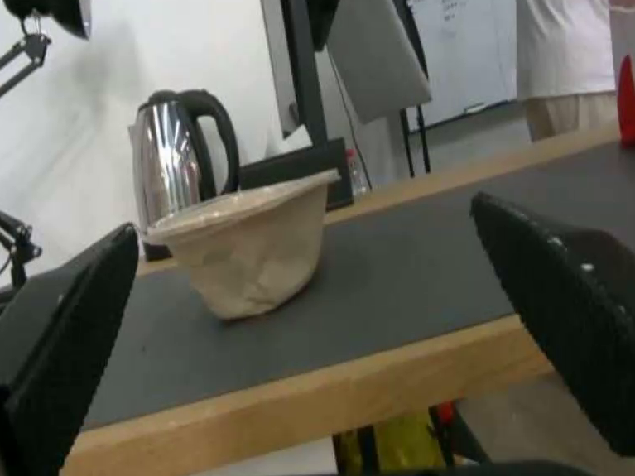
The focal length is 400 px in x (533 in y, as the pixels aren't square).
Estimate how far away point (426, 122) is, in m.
2.65
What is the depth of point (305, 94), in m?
1.00
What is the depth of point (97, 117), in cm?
89.1
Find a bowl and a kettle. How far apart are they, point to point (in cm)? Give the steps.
Bowl: pixel (248, 245), depth ≈ 29.8 cm
Kettle: pixel (174, 170), depth ≈ 76.5 cm
Difference in the image plane ≈ 17.4 cm
Depth difference = 76.5 - 29.8 = 46.7 cm
Total distance = √(difference in the image plane² + depth difference²) = √(17.4² + 46.7²) = 49.8 cm
